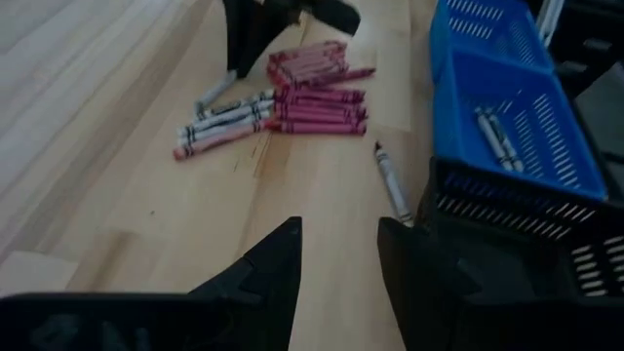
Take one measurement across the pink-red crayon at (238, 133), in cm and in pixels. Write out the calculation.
Real size ≈ 9.1 cm
Edges: (173, 155), (275, 121)
Size in the image = √((275 − 173)² + (155 − 121)²) = 108 px
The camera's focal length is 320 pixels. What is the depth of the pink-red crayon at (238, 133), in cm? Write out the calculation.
Depth = focal length × real size / size in the image = 320 × 9.1 / 108 = 27.0 cm
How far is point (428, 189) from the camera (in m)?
0.218
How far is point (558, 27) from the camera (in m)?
0.527
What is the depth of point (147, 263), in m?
0.202
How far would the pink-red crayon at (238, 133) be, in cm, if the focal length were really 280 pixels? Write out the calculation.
Depth = focal length × real size / size in the image = 280 × 9.1 / 108 = 23.6 cm
